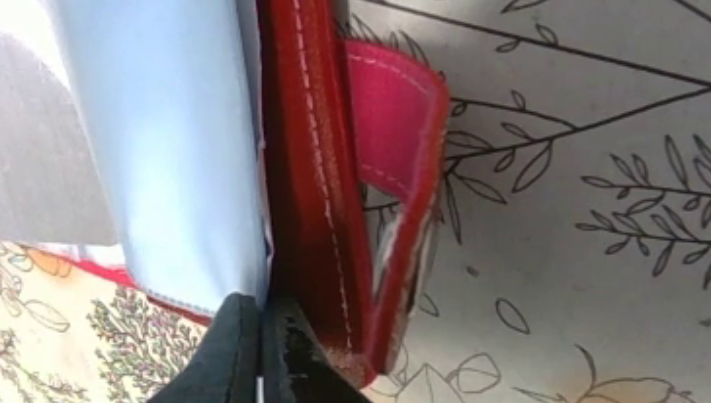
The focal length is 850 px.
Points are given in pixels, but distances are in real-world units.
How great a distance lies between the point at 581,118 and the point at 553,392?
4.3 centimetres

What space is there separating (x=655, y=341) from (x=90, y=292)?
13.4 cm

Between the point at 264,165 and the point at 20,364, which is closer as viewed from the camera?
the point at 264,165

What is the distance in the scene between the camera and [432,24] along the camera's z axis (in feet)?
0.361

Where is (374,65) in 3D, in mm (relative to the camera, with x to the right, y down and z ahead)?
(2, -18, 115)

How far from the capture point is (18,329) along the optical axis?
0.777 ft

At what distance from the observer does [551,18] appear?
0.329 feet

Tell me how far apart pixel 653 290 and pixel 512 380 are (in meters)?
0.029

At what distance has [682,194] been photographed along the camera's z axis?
101 millimetres

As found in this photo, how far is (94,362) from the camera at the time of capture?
0.707 ft

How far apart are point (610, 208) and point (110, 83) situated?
8.0 centimetres

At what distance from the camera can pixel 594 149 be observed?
0.105 m

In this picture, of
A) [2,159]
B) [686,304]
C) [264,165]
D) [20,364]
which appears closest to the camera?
[686,304]

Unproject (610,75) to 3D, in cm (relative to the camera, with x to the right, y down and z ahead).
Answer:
(2.9, -1.4, 9.9)

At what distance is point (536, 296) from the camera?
0.119m

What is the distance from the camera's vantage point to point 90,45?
0.135m

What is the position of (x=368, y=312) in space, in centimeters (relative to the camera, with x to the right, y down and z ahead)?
(0.2, 1.7, 13.3)

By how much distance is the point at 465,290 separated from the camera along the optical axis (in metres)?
0.127

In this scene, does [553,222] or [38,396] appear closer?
[553,222]

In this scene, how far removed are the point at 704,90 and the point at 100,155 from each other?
0.101 meters

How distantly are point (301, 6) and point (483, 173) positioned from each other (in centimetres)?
3.3

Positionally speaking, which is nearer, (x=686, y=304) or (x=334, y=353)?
(x=686, y=304)

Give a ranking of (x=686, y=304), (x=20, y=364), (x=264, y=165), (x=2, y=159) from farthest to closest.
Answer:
1. (x=20, y=364)
2. (x=2, y=159)
3. (x=264, y=165)
4. (x=686, y=304)
